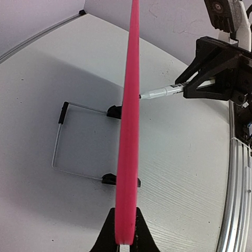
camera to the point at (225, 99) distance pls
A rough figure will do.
approximately 8 in
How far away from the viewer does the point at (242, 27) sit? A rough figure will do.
approximately 7 in
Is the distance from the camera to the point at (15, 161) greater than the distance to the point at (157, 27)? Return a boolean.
false
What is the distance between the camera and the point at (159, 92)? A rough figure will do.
approximately 7 in
